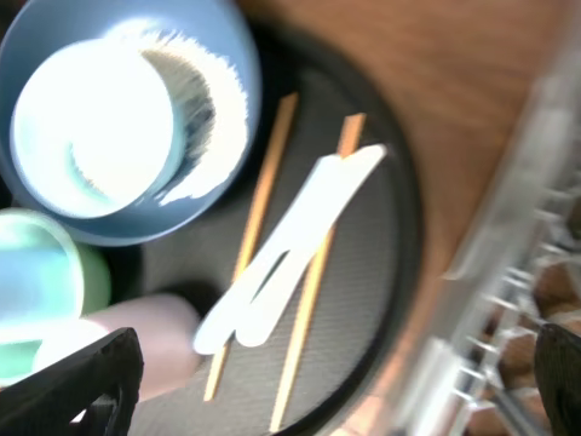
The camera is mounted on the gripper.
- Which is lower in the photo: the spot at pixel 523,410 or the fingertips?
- the spot at pixel 523,410
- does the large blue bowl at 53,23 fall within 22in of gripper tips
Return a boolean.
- true
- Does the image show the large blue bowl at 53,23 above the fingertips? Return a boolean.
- true
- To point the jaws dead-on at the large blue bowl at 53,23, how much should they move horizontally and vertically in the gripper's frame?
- left: 8.4in and up: 3.2in
